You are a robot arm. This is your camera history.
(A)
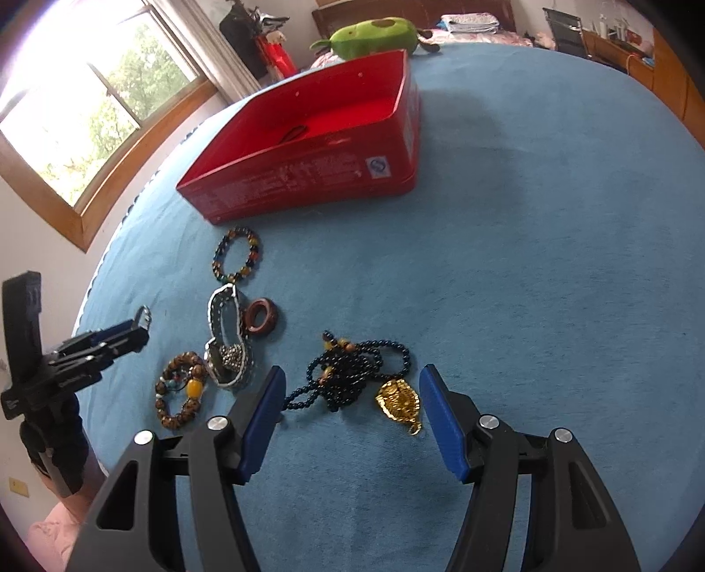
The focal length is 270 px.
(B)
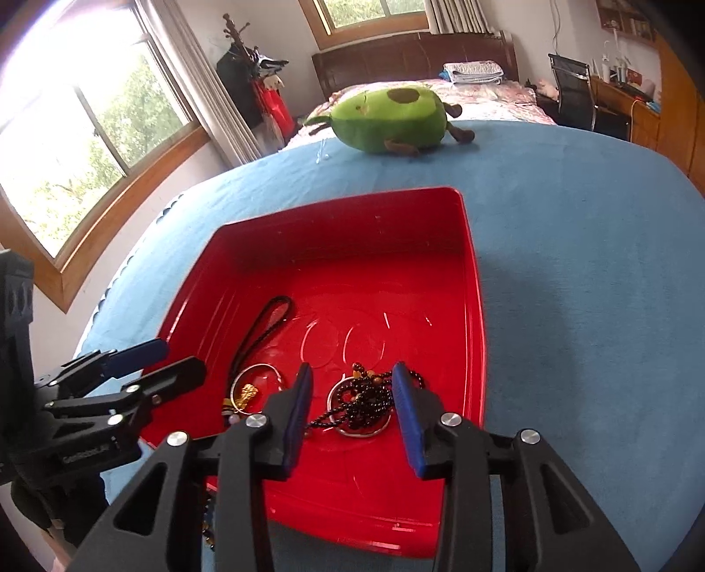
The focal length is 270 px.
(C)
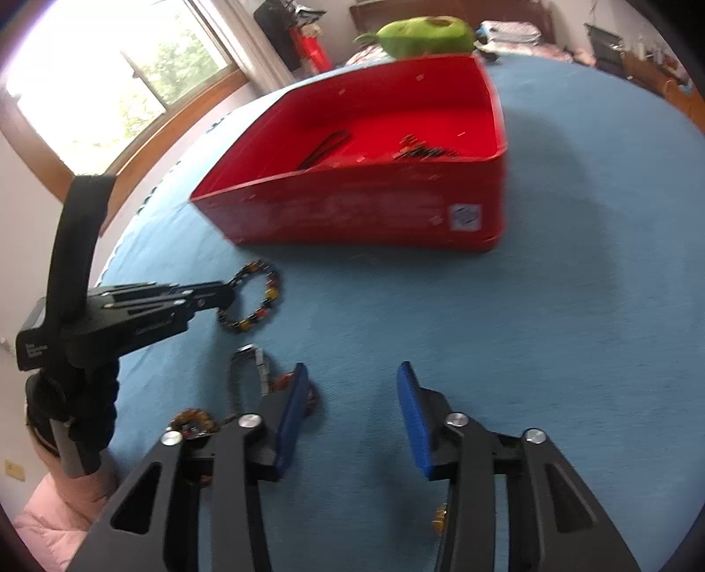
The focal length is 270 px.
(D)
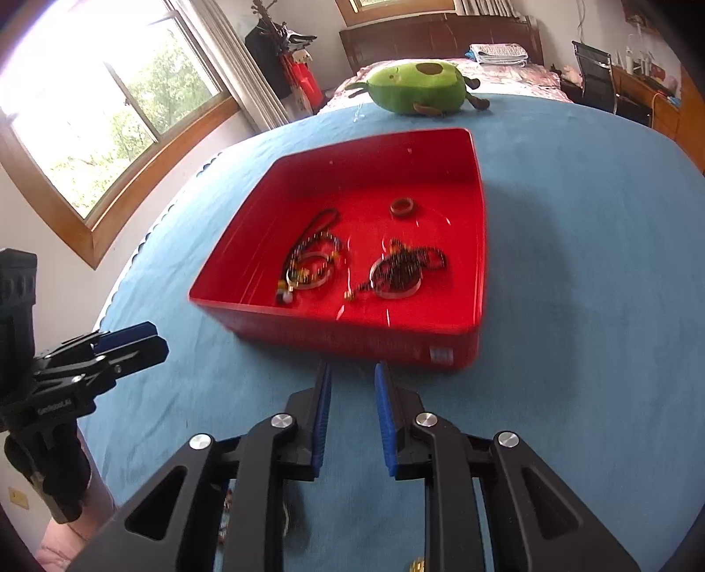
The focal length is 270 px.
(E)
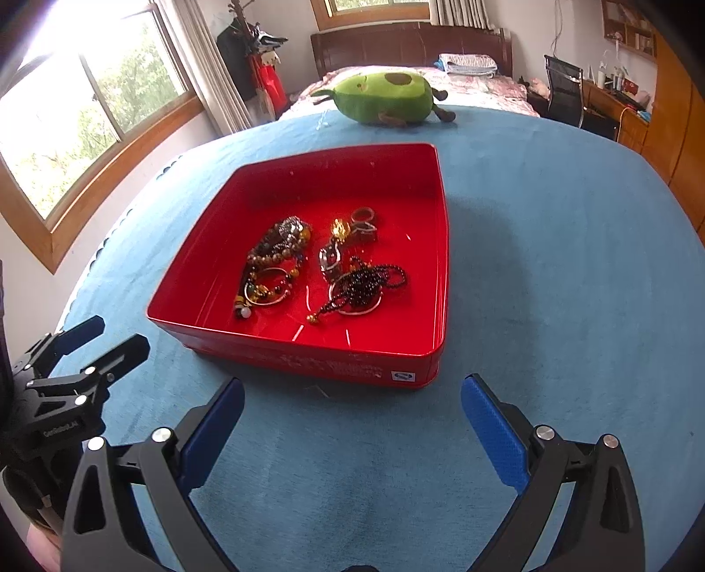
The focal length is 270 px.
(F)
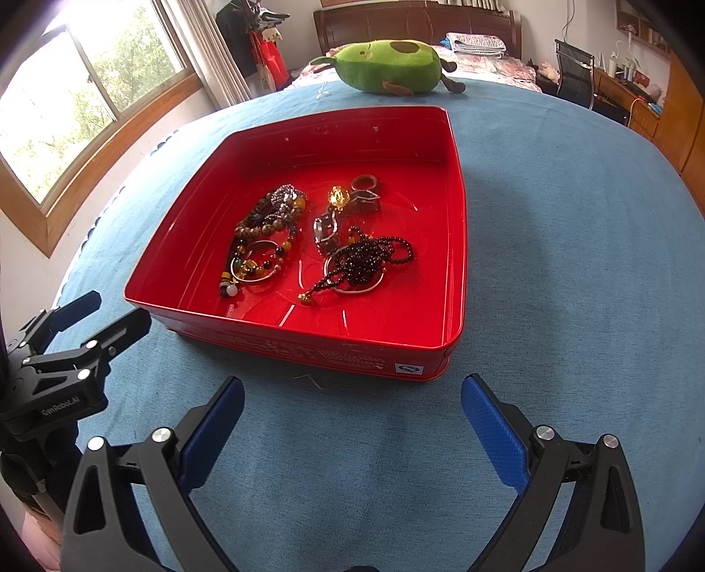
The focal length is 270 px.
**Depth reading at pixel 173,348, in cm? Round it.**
21 centimetres

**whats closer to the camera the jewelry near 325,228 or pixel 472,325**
Pixel 472,325

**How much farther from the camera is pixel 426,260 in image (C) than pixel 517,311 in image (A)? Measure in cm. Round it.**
3 centimetres

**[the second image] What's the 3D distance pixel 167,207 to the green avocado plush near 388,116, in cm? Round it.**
69 centimetres

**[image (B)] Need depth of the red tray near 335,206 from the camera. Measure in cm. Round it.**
23 centimetres

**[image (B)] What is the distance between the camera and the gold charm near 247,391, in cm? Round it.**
21 centimetres

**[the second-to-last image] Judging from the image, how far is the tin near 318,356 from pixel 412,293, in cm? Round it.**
11 centimetres

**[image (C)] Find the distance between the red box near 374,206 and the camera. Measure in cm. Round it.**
15 centimetres

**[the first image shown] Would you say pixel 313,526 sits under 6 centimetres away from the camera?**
Nope

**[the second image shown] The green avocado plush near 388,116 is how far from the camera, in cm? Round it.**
32 centimetres

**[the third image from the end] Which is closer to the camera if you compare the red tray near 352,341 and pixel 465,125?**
The red tray near 352,341

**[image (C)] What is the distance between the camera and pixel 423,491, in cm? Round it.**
11 centimetres

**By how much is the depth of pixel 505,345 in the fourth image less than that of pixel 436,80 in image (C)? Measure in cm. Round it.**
4 centimetres

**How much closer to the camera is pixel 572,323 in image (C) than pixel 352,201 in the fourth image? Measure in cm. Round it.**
21 centimetres

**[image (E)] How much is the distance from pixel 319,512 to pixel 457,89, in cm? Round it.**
220 centimetres

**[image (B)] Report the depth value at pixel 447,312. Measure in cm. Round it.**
20 centimetres

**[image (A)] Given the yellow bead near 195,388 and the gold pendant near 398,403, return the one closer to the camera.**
The gold pendant

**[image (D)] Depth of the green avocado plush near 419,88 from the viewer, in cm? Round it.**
34 centimetres

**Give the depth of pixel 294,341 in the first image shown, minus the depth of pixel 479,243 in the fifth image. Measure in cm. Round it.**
-6 centimetres

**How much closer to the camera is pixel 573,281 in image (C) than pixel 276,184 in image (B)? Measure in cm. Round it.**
32 centimetres

